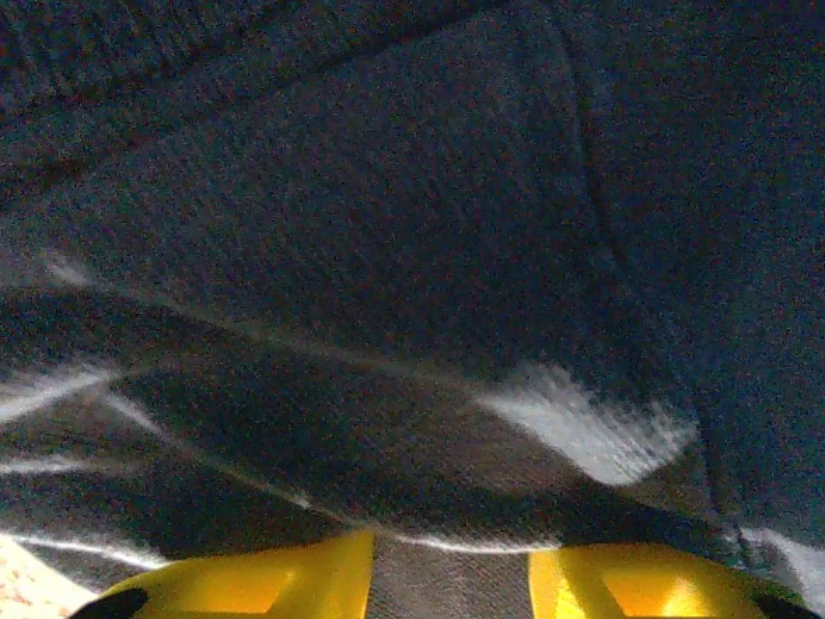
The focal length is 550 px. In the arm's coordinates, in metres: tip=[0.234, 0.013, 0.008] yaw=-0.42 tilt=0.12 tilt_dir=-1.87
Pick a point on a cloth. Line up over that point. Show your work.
Cloth: pixel (462, 276)
Going straight down, the gripper lands at: (447, 535)
Offset right in the image: about 0.002 m
Offset up in the image: about 0.050 m
Image right, in the arm's axes = (cos(yaw), sin(yaw)) = (cos(-0.42), sin(-0.42)) = (0.913, -0.408)
Image up, in the arm's axes = (-sin(yaw), cos(yaw)) = (0.408, 0.913)
Move = offset right * image right + offset up * image up = 0.002 * (0.913, -0.408) + 0.050 * (0.408, 0.913) = (0.022, 0.045) m
New position = tip + move = (0.234, 0.013) + (0.022, 0.045) = (0.256, 0.058) m
Distance to move = sqrt(0.022^2 + 0.045^2) = 0.050 m
Lined up to begin with (within 0.02 m)? 0.050 >= 0.02, so no
